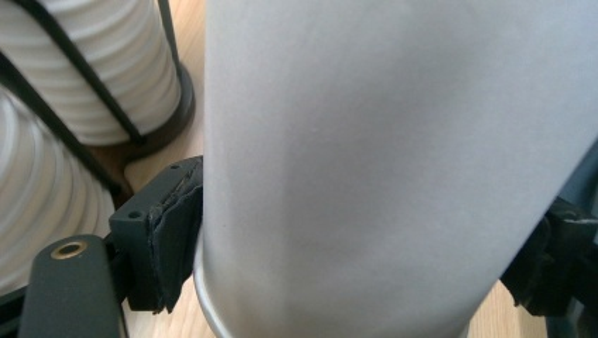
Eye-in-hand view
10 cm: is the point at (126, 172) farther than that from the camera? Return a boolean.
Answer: True
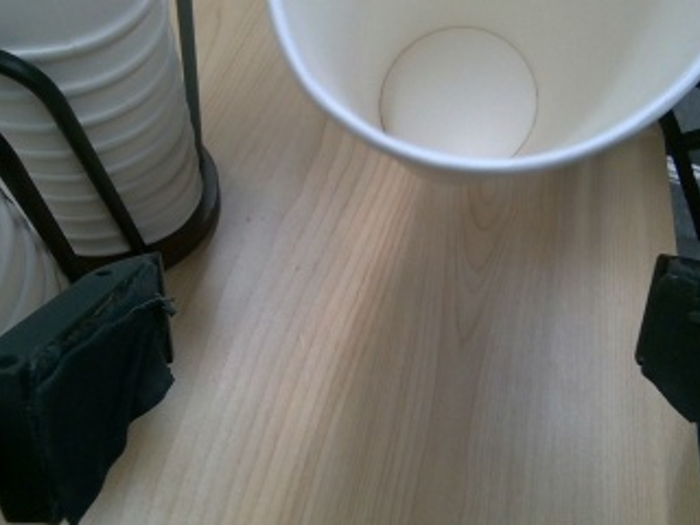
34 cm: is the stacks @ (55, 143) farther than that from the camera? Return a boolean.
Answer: False
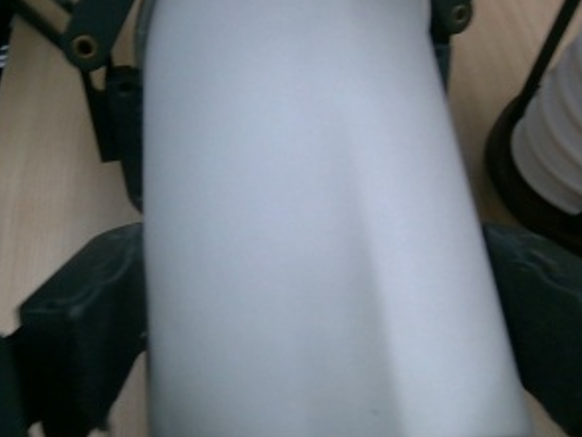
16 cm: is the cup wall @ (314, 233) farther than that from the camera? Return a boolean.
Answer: False
